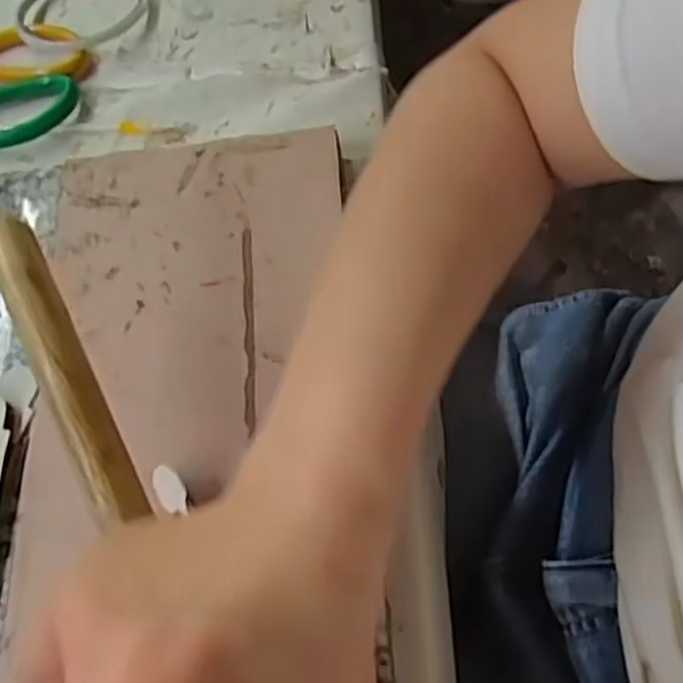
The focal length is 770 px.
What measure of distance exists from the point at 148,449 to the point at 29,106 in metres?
0.26

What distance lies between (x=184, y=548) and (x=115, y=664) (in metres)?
0.04

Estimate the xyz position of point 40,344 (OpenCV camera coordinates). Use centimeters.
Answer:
(-10.6, 0.1, 27.5)

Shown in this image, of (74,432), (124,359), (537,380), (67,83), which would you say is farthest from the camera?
(67,83)

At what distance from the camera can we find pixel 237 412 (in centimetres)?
34.4

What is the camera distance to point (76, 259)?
39.7 cm

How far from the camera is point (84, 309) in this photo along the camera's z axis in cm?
38.2

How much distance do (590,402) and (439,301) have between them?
180 millimetres

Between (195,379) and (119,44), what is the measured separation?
28.4 cm

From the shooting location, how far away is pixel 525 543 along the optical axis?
0.39m

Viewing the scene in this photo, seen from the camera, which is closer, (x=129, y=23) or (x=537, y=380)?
(x=537, y=380)

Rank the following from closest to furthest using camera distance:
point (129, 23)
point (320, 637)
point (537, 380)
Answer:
point (320, 637)
point (537, 380)
point (129, 23)

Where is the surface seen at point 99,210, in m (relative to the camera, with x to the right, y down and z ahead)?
(-0.128, -0.069, 0.410)

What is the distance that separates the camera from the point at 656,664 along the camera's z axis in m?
0.31

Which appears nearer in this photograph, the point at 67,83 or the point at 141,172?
the point at 141,172

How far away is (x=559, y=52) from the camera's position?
0.964ft

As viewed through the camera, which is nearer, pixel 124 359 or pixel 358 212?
pixel 358 212

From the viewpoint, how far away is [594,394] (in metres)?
0.41

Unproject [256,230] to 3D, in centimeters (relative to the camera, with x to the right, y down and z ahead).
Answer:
(-4.3, -5.7, 39.1)

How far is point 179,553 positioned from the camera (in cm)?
20.2

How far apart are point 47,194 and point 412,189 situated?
9.47 inches

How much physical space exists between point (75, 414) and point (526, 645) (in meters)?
0.25

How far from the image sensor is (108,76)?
50.0 cm
